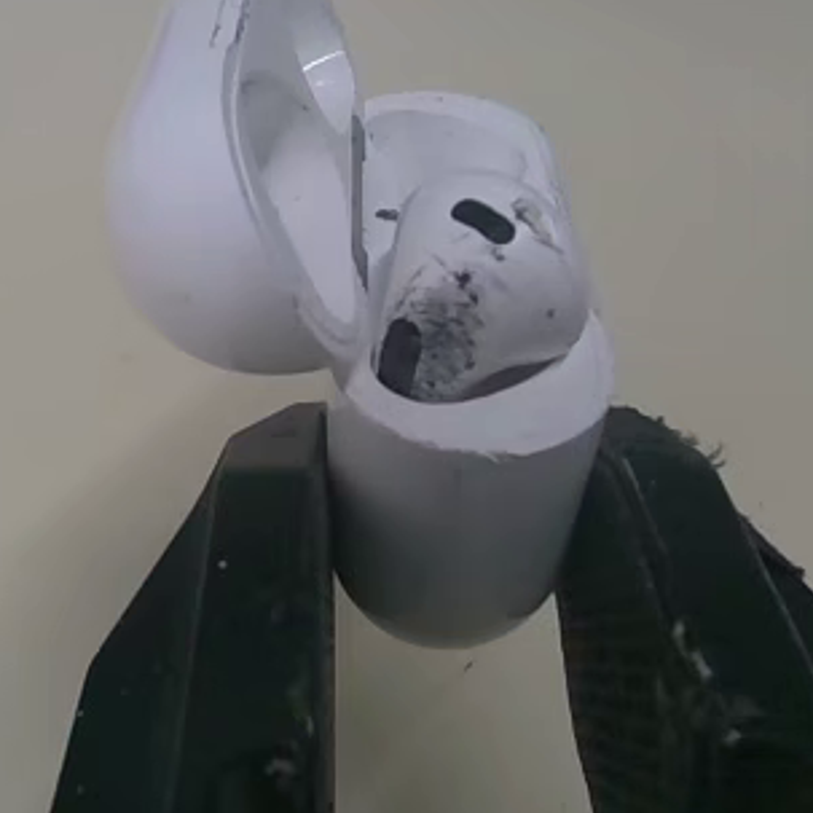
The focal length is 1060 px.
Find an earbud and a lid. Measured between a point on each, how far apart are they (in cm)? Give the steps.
Earbud: pixel (484, 299), depth ≈ 7.0 cm
Lid: pixel (234, 189), depth ≈ 6.6 cm
Difference in the image plane ≈ 1.7 cm
Depth difference = 7.0 - 6.6 = 0.4 cm
Total distance = √(difference in the image plane² + depth difference²) = √(1.7² + 0.4²) = 1.7 cm
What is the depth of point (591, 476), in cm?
7.5
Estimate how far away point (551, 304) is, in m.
0.072
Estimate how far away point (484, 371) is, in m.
0.072
